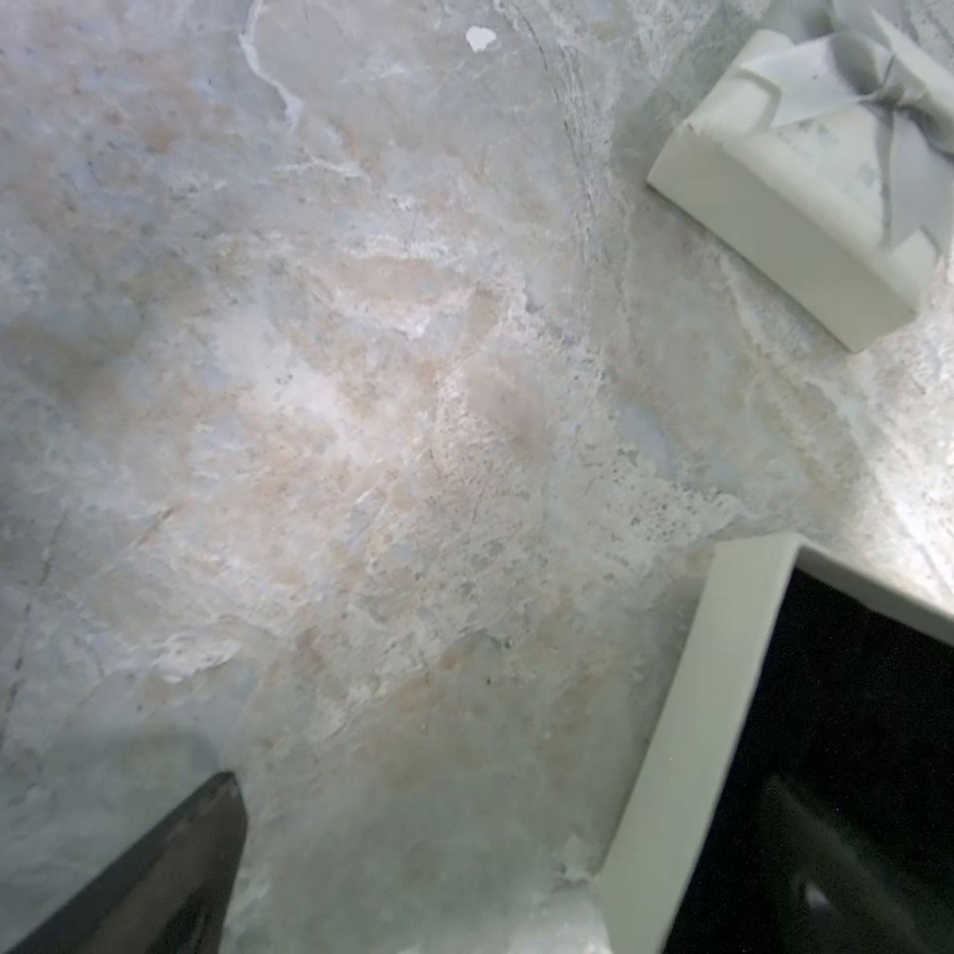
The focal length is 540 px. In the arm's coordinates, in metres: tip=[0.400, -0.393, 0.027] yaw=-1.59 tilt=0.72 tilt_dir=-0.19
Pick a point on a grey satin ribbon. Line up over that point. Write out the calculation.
Grey satin ribbon: at (858, 64)
Spot straight below the gripper: (490, 765)
Offset right in the picture ≈ 0.089 m
Offset up in the picture ≈ 0.155 m
Picture right, in the arm's axes = (cos(yaw), sin(yaw)) = (cos(-1.59), sin(-1.59)) = (-0.019, -1.000)
Picture up, in the arm's axes = (-sin(yaw), cos(yaw)) = (1.000, -0.019)
Move = offset right × picture right + offset up × picture up = 0.089 × (-0.019, -1.000) + 0.155 × (1.000, -0.019) = (0.153, -0.092) m
New position = tip + move = (0.400, -0.393) + (0.153, -0.092) = (0.553, -0.485) m
Distance to move = √(0.153² + (-0.092)²) = 0.179 m
Lined up to begin with (within 0.02 m)? 0.179 ≥ 0.02, so no
